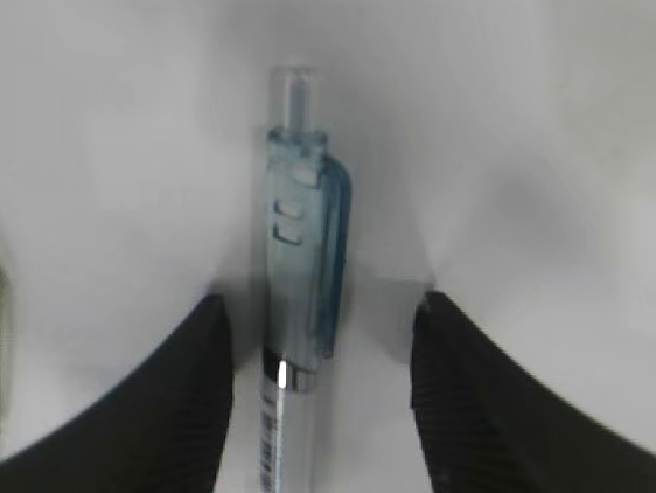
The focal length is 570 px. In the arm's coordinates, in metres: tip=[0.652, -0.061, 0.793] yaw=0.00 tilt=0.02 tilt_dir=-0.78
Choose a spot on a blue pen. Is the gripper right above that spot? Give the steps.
Blue pen: at (295, 319)
Going straight down, the gripper lands at: (317, 310)
Gap right in the picture ~ -0.005 m
Gap up in the picture ~ 0.005 m
Picture right, in the arm's axes = (cos(yaw), sin(yaw)) = (cos(0.00), sin(0.00)) = (1.000, 0.000)
Picture up, in the arm's axes = (-sin(yaw), cos(yaw)) = (0.000, 1.000)
Move = gap right * picture right + gap up * picture up = -0.005 * (1.000, 0.000) + 0.005 * (0.000, 1.000) = (-0.005, 0.005) m
Target = tip + move = (0.652, -0.061) + (-0.005, 0.005) = (0.647, -0.056) m
Distance to move = sqrt((-0.005)**2 + 0.005**2) = 0.007 m
Lined up (within 0.02 m)? 0.007 < 0.02, so yes
